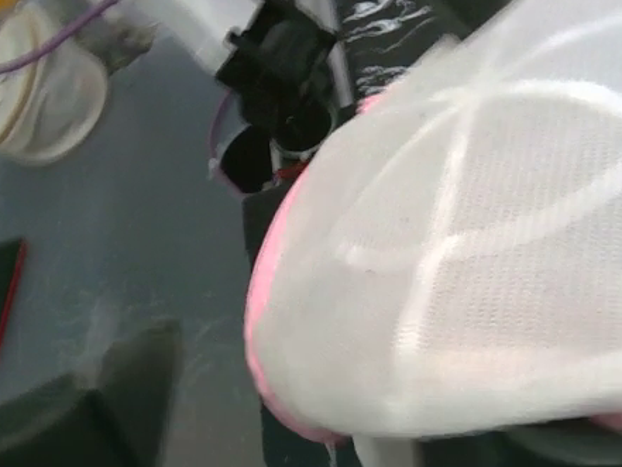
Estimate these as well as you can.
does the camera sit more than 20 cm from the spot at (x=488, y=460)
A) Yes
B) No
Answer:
B
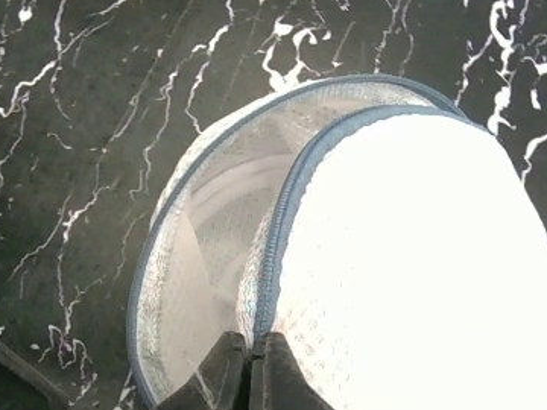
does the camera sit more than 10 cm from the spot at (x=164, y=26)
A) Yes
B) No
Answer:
A
